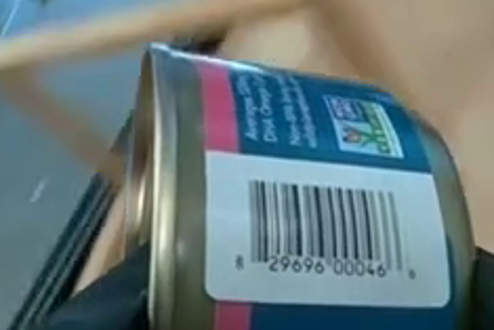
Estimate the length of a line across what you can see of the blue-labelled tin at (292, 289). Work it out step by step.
Physical span ≈ 4.3 cm
Edge pixels: (148, 289), (469, 289)
Span in the image = 469 − 148 = 321 px
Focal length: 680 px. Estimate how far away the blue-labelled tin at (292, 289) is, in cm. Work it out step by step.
Distance from the camera = focal length × physical span ÷ span in the image = 680 × 4.3 ÷ 321 = 9.1 cm
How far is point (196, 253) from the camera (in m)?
0.08
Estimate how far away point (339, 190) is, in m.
0.09
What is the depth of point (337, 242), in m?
0.09
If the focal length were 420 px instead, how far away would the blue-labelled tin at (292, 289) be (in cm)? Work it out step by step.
Distance from the camera = focal length × physical span ÷ span in the image = 420 × 4.3 ÷ 321 = 5.6 cm
